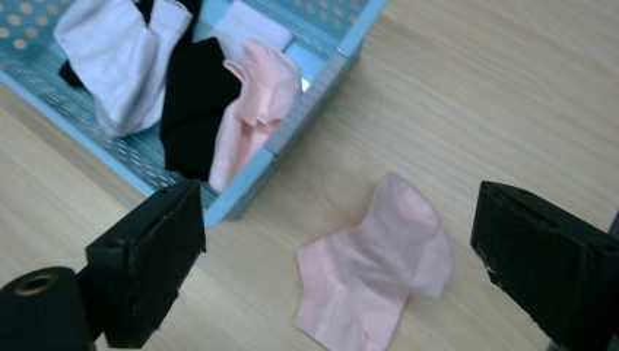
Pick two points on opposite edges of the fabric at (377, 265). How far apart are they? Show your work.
True size ≈ 14.0 cm
Edges: (306, 332), (435, 211)
Size in the image = sqrt((435 - 306)^2 + (332 - 211)^2) = 177 px
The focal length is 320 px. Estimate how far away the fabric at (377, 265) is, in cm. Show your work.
Distance = focal length * true size / size in the image = 320 * 14.0 / 177 = 25.3 cm
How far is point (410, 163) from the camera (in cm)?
27.0
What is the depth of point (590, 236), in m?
0.061
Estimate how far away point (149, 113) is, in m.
0.278
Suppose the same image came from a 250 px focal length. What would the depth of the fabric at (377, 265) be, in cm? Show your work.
Distance = focal length * true size / size in the image = 250 * 14.0 / 177 = 19.8 cm
